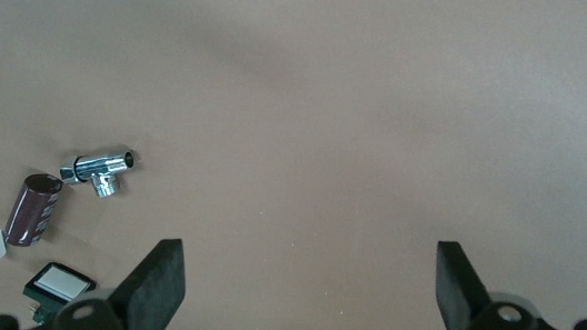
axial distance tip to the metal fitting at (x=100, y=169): 209mm
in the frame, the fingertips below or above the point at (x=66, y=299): above
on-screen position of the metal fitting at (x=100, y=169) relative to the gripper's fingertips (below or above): above
